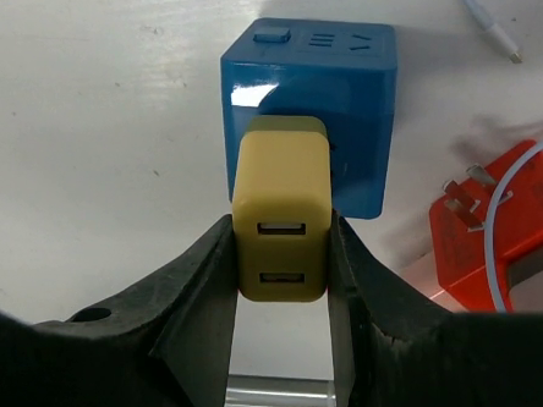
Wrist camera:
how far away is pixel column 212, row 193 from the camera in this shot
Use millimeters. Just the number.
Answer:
261
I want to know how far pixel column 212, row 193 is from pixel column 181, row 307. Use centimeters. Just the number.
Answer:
17.9
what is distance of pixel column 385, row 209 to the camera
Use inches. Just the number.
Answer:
9.6
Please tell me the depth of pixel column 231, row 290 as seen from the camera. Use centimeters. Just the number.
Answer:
9.1
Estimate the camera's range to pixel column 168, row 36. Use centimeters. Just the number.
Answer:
21.5
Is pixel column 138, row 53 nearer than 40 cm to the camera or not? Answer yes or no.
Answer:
Yes.
